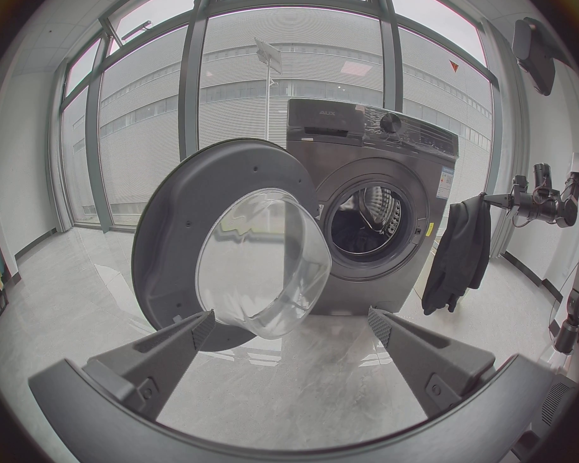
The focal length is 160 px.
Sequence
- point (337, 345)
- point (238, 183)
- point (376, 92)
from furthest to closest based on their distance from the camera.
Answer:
point (376, 92), point (337, 345), point (238, 183)

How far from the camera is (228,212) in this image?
21.7 cm

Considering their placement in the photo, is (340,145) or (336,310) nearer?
(340,145)

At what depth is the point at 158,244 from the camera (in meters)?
0.16

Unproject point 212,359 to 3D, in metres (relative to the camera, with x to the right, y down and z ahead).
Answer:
(-0.286, 0.479, 0.479)

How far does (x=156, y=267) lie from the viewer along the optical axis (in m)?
0.16

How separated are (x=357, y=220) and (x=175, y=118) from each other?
1.44m

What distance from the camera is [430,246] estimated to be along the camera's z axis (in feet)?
1.68

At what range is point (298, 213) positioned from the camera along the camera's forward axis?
0.32 meters

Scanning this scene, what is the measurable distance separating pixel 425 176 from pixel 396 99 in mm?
824

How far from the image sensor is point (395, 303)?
648mm

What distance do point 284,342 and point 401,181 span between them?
28.09 inches

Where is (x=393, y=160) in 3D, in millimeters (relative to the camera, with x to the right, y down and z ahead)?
(304, -208, 407)

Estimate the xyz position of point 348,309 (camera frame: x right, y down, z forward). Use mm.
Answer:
(266, 352, 674)

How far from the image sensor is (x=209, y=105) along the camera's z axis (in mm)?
958

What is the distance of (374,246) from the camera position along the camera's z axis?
0.63 metres

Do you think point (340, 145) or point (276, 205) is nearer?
point (276, 205)

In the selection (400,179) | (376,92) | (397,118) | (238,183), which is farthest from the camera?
(376,92)

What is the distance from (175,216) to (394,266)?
0.68 m

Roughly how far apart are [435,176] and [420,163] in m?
0.08

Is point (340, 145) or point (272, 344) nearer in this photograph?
point (340, 145)

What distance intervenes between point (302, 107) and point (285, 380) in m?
0.83

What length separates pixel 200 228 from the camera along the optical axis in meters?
0.19
